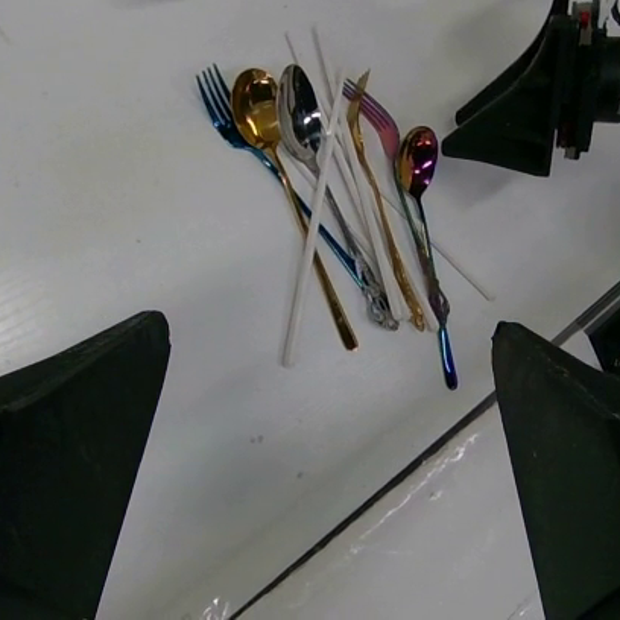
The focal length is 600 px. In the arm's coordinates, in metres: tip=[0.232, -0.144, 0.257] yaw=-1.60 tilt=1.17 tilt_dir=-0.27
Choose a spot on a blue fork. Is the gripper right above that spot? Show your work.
Blue fork: pixel (215, 88)
Going straight down, the gripper lands at: (137, 363)
Error right in the image ≈ 0.035 m
Error up in the image ≈ 0.187 m
Image right, in the arm's axes = (cos(yaw), sin(yaw)) = (cos(-1.60), sin(-1.60)) = (-0.029, -1.000)
Image up, in the arm's axes = (-sin(yaw), cos(yaw)) = (1.000, -0.029)
Move = error right × image right + error up × image up = 0.035 × (-0.029, -1.000) + 0.187 × (1.000, -0.029) = (0.186, -0.040) m
Target = tip + move = (0.232, -0.144) + (0.186, -0.040) = (0.418, -0.184) m
Length of the move = √(0.186² + (-0.040)²) = 0.190 m
Lined up (within 0.02 m)? 0.190 ≥ 0.02, so no
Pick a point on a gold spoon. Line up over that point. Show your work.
Gold spoon: pixel (254, 88)
Going straight down, the gripper lands at: (137, 363)
Error right in the image ≈ 0.055 m
Error up in the image ≈ 0.183 m
Image right, in the arm's axes = (cos(yaw), sin(yaw)) = (cos(-1.60), sin(-1.60)) = (-0.029, -1.000)
Image up, in the arm's axes = (-sin(yaw), cos(yaw)) = (1.000, -0.029)
Move = error right × image right + error up × image up = 0.055 × (-0.029, -1.000) + 0.183 × (1.000, -0.029) = (0.181, -0.060) m
Target = tip + move = (0.232, -0.144) + (0.181, -0.060) = (0.413, -0.204) m
Length of the move = √(0.181² + (-0.060)²) = 0.191 m
Lined up to begin with (within 0.02 m)? 0.191 ≥ 0.02, so no
